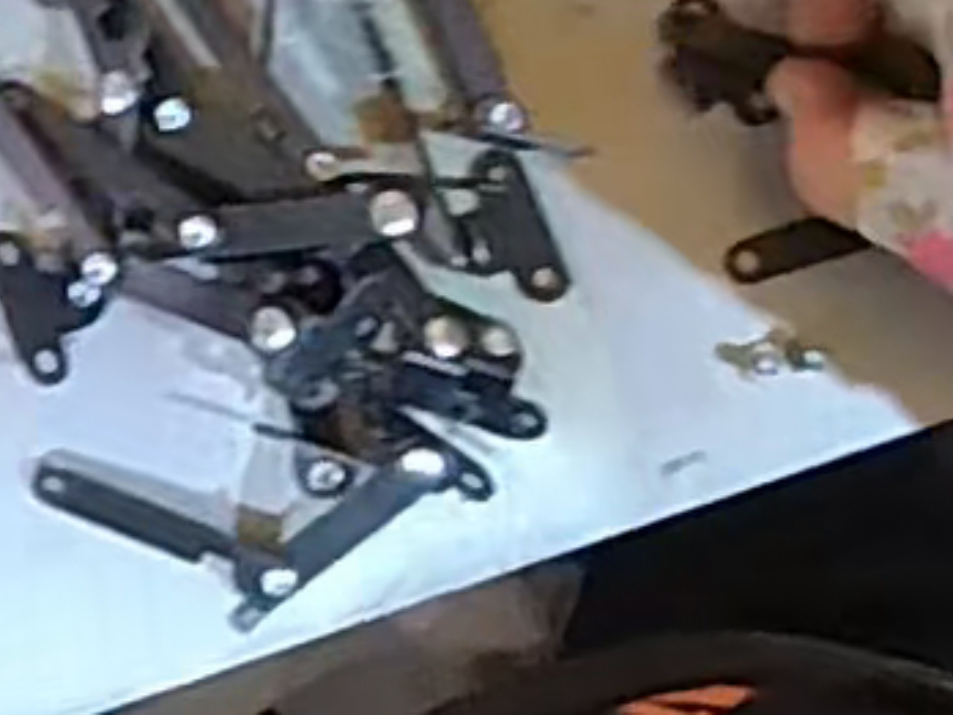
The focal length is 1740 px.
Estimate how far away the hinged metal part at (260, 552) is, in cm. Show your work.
Endpoints: (29, 486), (440, 486)
Actual span ≈ 7.5 cm
Span in pixels = 440 − 29 = 411 px
Depth = focal length × actual span ÷ span in pixels = 1740 × 7.5 ÷ 411 = 31.8 cm
